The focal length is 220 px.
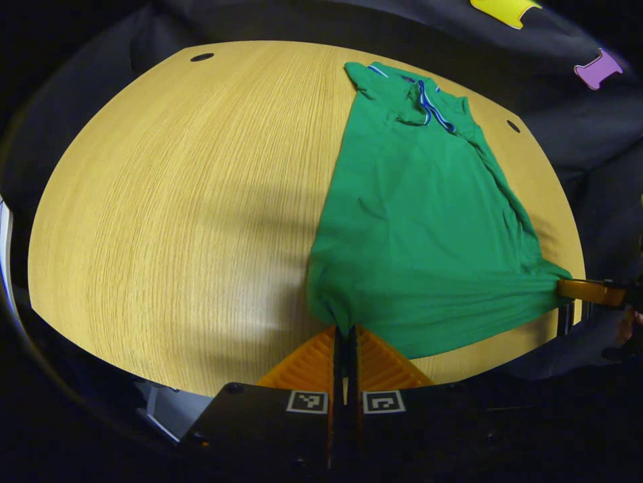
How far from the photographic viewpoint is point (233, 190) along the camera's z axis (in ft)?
0.58

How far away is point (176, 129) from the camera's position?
18.6cm

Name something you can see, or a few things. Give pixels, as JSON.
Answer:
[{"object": "wooden desk", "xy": [177, 201]}, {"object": "green shirt", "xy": [418, 228]}]

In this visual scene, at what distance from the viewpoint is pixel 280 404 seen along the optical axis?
0.178ft

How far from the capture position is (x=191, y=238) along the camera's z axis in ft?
0.52

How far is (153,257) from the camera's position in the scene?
14.7 centimetres
